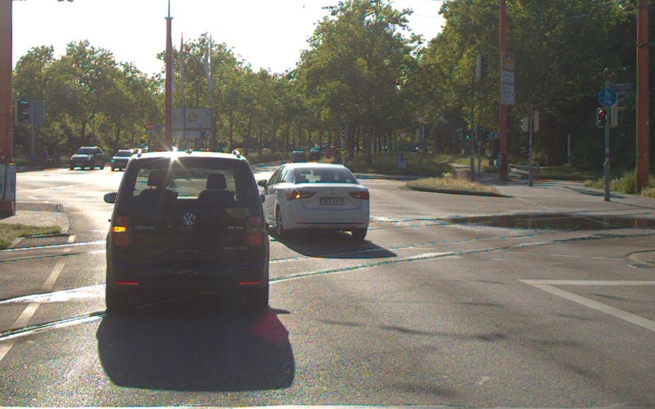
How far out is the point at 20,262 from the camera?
565 inches

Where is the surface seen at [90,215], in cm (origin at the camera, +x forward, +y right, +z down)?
(2520, -640, 29)

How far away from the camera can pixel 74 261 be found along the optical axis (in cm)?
1443

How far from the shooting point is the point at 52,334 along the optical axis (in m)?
8.56

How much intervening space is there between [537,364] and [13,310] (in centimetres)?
529

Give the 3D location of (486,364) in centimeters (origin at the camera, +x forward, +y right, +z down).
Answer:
(766, 124, 120)

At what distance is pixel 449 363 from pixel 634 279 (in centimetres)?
739

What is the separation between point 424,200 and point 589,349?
76.2 ft

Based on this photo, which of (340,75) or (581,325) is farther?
(340,75)

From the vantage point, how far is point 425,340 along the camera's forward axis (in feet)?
28.2

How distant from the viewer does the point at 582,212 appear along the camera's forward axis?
28.3 meters

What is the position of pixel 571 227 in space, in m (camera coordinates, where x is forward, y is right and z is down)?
(22.98, 5.73, 0.51)

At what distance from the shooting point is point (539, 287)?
41.7 ft

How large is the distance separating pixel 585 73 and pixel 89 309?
70127 millimetres

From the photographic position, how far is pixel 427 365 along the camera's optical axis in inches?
295

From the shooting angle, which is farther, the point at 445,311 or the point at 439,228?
the point at 439,228

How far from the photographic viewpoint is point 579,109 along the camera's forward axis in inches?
3073

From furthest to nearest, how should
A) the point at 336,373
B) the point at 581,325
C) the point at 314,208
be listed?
the point at 314,208 → the point at 581,325 → the point at 336,373

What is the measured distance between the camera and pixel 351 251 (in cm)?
1704

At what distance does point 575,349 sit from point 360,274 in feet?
18.3

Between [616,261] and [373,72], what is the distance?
2334 inches

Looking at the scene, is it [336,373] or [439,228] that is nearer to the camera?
[336,373]

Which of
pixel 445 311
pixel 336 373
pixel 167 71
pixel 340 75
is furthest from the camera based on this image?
pixel 340 75
